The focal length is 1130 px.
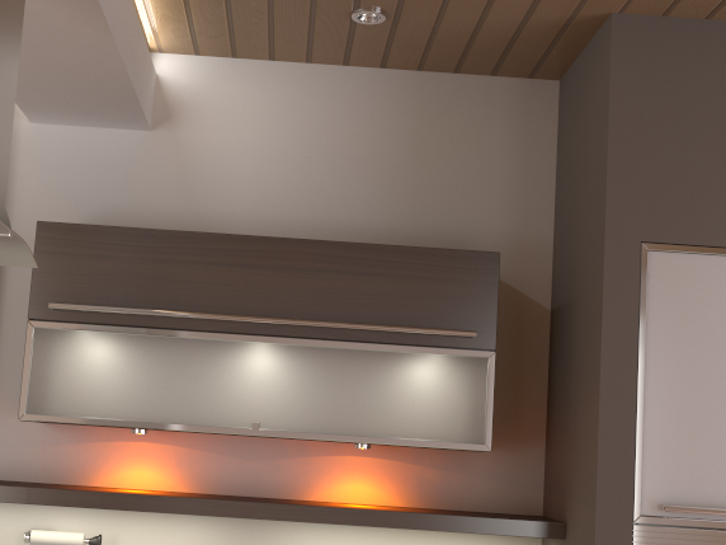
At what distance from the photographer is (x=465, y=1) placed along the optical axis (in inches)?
127

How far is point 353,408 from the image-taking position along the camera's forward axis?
3324 millimetres

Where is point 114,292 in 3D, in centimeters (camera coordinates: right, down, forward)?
(-74, 6, 331)

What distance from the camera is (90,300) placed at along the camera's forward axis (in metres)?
3.31

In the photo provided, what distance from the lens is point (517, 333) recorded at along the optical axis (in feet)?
12.2

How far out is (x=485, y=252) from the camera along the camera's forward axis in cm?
342

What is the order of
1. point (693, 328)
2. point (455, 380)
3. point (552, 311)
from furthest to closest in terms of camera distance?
point (552, 311), point (455, 380), point (693, 328)

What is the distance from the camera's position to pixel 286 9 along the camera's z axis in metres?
3.34

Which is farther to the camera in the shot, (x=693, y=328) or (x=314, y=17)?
(x=314, y=17)

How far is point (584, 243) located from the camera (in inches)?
133

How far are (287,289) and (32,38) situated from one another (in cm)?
102

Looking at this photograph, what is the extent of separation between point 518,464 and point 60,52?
1895mm

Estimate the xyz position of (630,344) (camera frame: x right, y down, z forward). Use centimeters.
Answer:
(73, 20, 312)

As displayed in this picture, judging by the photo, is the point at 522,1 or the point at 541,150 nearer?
the point at 522,1

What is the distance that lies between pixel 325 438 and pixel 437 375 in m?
0.38

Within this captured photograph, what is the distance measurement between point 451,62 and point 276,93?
59cm

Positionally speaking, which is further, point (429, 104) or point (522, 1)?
point (429, 104)

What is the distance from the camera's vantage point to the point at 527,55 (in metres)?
3.62

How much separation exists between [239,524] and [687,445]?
139 cm

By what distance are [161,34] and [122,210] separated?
0.58m

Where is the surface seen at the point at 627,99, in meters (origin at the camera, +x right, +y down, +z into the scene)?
(0.74, -0.48, 3.22)

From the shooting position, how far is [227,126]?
3739mm

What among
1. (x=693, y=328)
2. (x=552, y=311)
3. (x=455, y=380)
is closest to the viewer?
(x=693, y=328)
